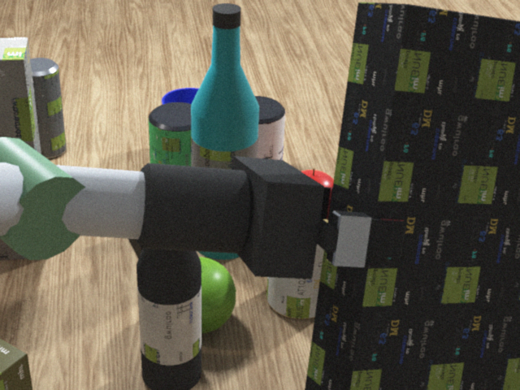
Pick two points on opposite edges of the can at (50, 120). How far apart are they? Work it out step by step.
Actual size ≈ 13.8 cm
Edges: (43, 57), (55, 157)
Size in pixels = √((55 - 43)² + (157 - 57)²) = 101 px
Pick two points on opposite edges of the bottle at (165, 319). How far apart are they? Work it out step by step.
Actual size ≈ 5.8 cm
Edges: (139, 319), (201, 319)
Size in pixels = 201 - 139 = 62 px
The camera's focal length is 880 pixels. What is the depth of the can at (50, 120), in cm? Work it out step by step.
Depth = focal length × actual size / size in pixels = 880 × 13.8 / 101 = 120.2 cm
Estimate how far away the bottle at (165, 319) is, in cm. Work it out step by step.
Depth = focal length × actual size / size in pixels = 880 × 5.8 / 62 = 82.3 cm
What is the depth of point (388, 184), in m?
0.537
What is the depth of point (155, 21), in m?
1.659
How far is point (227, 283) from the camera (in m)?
0.912
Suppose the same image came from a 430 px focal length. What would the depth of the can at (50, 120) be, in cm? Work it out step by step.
Depth = focal length × actual size / size in pixels = 430 × 13.8 / 101 = 58.8 cm
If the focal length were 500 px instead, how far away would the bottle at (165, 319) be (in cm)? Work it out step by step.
Depth = focal length × actual size / size in pixels = 500 × 5.8 / 62 = 46.8 cm
